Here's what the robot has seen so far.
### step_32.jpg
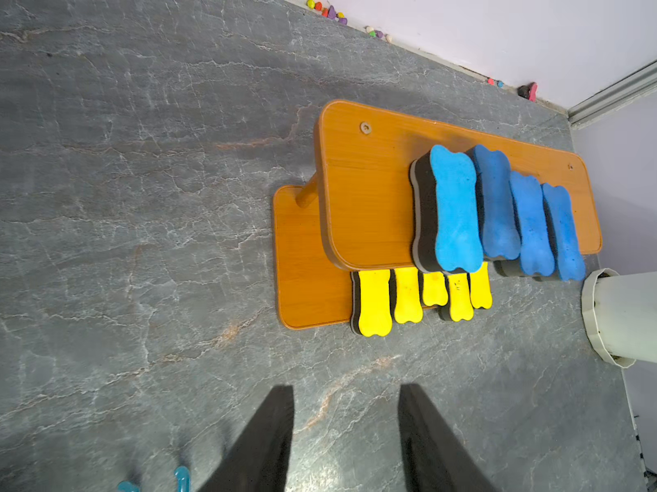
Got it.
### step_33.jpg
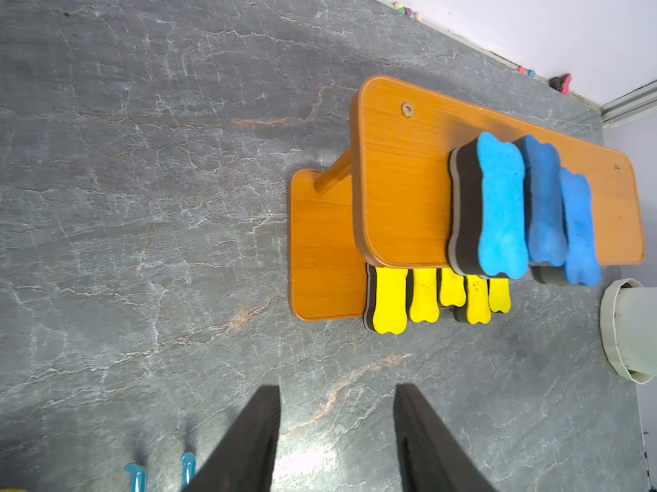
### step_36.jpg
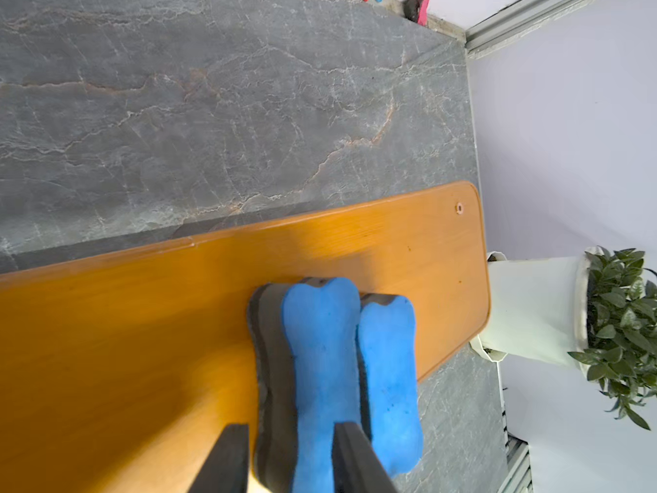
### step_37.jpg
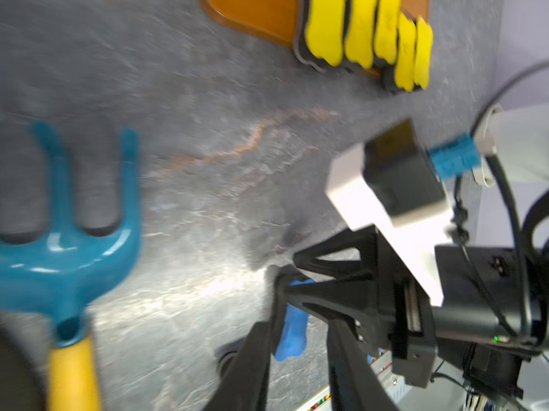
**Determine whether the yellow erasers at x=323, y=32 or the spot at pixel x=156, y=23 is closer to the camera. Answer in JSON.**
{"estimate": "spot at pixel x=156, y=23"}

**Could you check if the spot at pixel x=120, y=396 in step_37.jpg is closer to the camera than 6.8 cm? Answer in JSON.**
{"estimate": false}

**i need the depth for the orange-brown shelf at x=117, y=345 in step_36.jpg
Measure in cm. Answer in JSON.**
{"estimate_cm": 8}

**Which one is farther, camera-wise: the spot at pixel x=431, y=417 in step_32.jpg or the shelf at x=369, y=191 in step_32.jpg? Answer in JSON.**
{"estimate": "shelf at x=369, y=191 in step_32.jpg"}

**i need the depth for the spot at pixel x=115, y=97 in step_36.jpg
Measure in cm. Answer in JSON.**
{"estimate_cm": 21}

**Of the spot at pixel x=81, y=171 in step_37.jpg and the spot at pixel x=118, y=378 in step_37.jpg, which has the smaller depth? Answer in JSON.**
{"estimate": "spot at pixel x=81, y=171 in step_37.jpg"}

